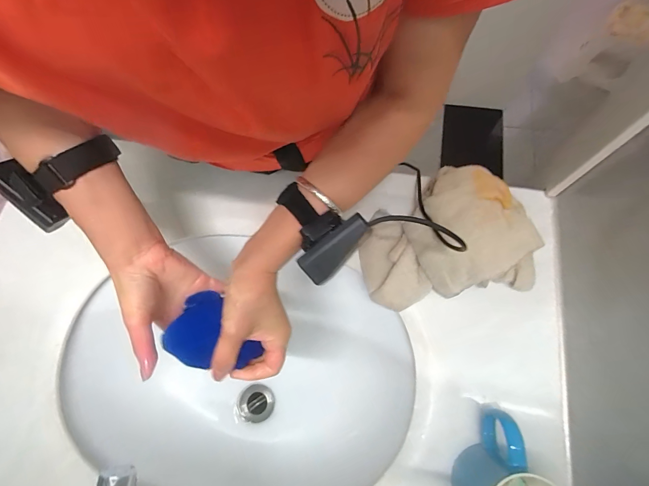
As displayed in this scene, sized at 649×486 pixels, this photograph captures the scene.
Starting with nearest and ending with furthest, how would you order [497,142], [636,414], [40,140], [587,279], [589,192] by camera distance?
[40,140] → [636,414] → [587,279] → [589,192] → [497,142]

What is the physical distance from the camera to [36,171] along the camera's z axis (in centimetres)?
29.5

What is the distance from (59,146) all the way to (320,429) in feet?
1.633

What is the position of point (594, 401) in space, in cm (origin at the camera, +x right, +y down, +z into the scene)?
(32.4, 19.0, 36.7)

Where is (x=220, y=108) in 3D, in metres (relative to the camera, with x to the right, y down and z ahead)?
(-0.067, -0.087, 0.208)

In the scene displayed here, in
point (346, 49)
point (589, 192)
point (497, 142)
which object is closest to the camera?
point (346, 49)

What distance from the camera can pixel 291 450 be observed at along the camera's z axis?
19.78 inches

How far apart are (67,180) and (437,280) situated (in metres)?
0.401

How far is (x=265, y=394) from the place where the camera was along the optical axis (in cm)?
55.9

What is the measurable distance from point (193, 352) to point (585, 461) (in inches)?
17.99

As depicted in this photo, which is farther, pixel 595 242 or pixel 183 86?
pixel 595 242

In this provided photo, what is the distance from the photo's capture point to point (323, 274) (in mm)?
283

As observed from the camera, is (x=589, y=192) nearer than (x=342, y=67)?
No

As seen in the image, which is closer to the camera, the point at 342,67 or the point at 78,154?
the point at 342,67

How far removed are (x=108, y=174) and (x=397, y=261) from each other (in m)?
0.328

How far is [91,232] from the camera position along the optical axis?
0.313 m

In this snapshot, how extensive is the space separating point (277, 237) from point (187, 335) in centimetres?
13.7

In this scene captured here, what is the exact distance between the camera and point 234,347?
0.291m

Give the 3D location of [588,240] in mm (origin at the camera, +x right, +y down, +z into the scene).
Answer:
(359, -3, 416)

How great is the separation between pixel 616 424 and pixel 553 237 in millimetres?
226

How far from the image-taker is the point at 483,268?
0.373 m

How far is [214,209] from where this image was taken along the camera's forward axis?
1.591 ft

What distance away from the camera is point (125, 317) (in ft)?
1.010
